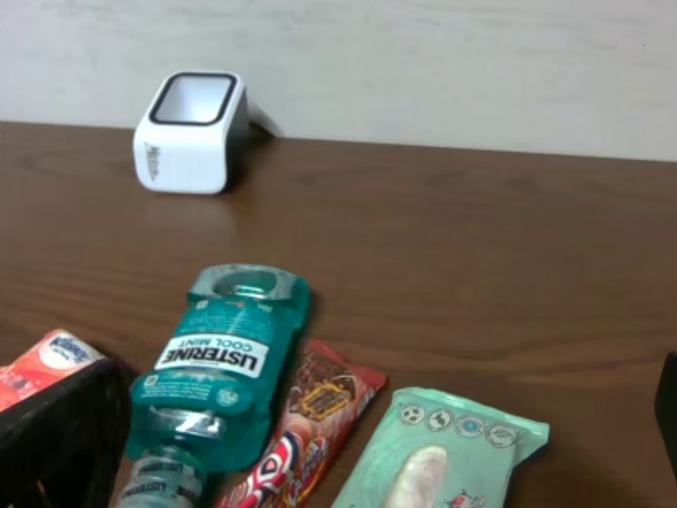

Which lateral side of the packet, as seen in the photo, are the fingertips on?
left
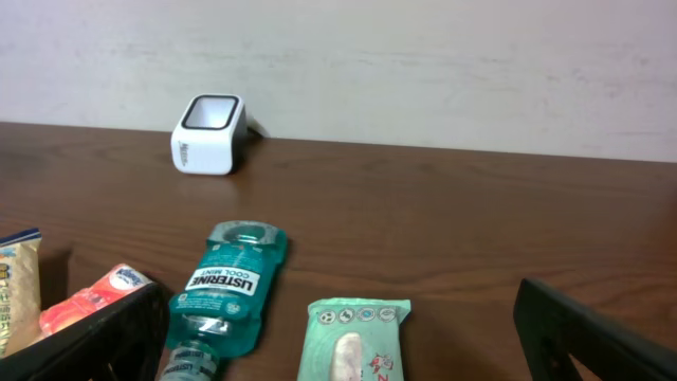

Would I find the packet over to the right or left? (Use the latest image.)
left
